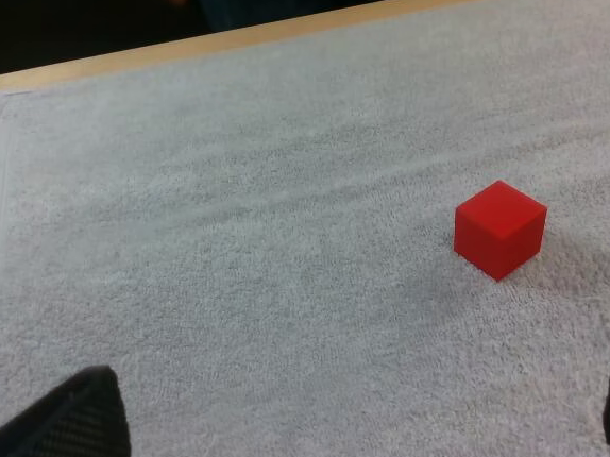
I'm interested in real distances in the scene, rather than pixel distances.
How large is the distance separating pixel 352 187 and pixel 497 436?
0.212 m

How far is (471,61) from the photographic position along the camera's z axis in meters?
0.569

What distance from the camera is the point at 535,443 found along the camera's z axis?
1.067 feet

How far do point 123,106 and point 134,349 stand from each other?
0.302m

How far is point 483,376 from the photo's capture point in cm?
35.7

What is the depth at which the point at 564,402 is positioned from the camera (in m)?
0.340

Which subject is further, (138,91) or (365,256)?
(138,91)

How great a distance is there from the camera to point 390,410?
34.6 cm

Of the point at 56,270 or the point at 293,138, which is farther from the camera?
the point at 293,138

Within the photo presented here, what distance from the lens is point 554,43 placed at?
0.577 meters

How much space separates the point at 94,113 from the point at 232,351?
34.0 cm

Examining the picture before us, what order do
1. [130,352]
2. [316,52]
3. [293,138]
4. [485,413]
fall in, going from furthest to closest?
[316,52]
[293,138]
[130,352]
[485,413]

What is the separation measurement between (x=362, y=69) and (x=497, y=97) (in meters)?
0.125

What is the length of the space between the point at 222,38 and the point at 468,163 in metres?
0.328

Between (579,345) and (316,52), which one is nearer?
(579,345)

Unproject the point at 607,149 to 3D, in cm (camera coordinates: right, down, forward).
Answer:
(22.6, -5.9, 48.2)

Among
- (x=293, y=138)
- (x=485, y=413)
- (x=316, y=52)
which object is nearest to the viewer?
(x=485, y=413)

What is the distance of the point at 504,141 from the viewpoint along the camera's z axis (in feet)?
1.616

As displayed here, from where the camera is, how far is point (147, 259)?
45.8 centimetres

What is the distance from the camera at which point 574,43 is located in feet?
1.883

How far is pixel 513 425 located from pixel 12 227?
396 millimetres

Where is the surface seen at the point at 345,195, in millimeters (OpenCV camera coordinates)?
(30, -25, 473)

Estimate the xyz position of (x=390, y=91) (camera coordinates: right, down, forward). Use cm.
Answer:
(7.3, -11.6, 55.4)
